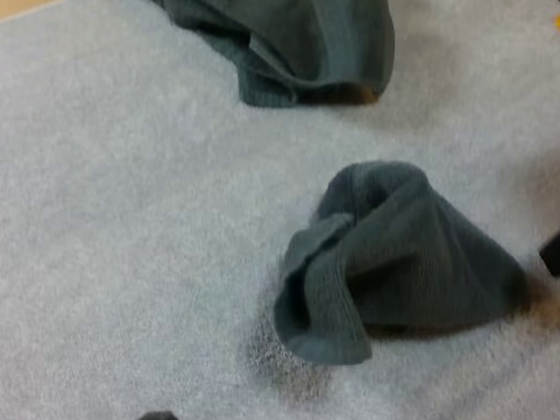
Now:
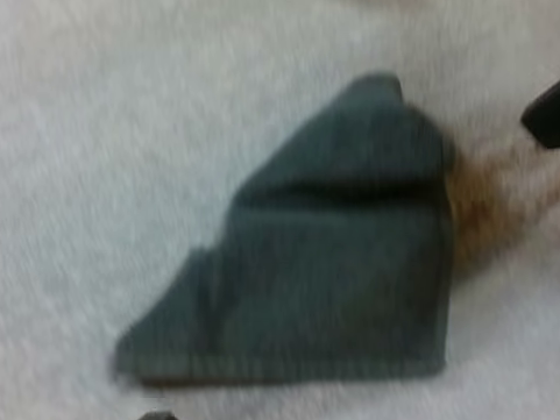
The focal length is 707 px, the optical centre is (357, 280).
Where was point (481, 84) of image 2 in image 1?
[495, 194]
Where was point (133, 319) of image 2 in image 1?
out of view
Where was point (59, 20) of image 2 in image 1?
[100, 161]
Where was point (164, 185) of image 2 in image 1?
[199, 310]
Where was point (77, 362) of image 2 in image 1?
out of view
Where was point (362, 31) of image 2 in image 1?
[379, 153]
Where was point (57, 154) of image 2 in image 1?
[99, 286]
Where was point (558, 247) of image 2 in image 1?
out of view
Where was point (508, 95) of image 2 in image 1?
[521, 204]
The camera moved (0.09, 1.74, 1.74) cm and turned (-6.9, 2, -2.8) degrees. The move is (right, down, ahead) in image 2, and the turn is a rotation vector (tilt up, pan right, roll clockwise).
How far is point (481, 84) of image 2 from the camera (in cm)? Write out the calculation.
In image 1: (495, 194)
Lens distortion: small
With the camera's turn undone = (495, 194) rotated by (6.9, -2, 2.8) degrees = (478, 113)
Disparity in y = 113 − 84 = 29 px
Pixels from centre = 113 − 280 = -167 px
Depth = (focal length × move down − pixels from centre × move ahead) / disparity = (707 × 1.74 − (-167) × 1.74) / 29 = (1230.18 − (-290.58)) / 29 = 1520.76 / 29 = 52.4 cm
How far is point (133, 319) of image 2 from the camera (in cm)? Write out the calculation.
In image 1: out of view, so can't triangulate
Estimated depth ≈ 40.4 cm
